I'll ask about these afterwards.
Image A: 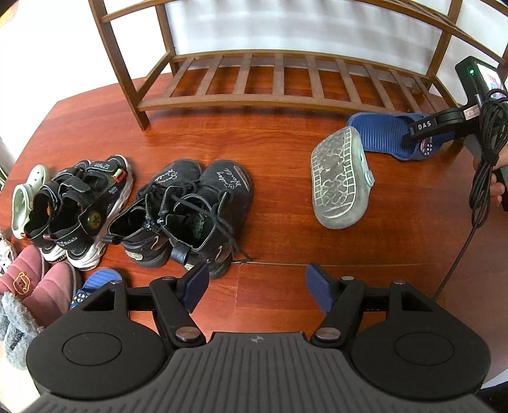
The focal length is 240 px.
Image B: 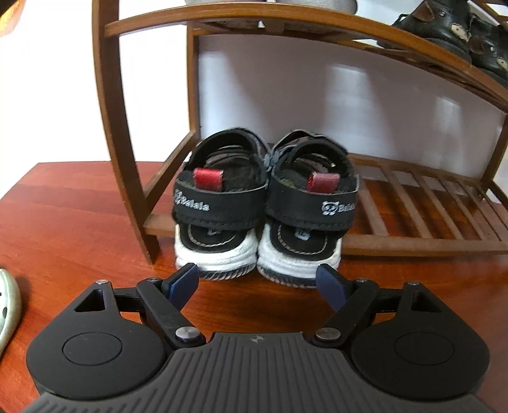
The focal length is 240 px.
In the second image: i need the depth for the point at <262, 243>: approx. 18.0 centimeters
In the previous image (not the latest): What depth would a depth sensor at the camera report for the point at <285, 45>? approx. 46.0 centimeters
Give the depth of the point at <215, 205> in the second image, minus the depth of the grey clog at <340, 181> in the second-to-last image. -12.0 centimeters
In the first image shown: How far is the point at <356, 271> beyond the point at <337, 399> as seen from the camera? approx. 24.2 centimeters
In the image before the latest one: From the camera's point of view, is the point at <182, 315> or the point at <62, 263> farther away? the point at <62, 263>
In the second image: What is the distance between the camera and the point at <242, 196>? approx. 15.4 centimeters
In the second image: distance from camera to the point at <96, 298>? approx. 7.7 centimeters
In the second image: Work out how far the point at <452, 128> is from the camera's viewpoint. approx. 33.5 centimeters
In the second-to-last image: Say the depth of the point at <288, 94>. approx. 45.8 centimeters
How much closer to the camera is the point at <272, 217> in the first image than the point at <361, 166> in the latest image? 8.5 centimeters
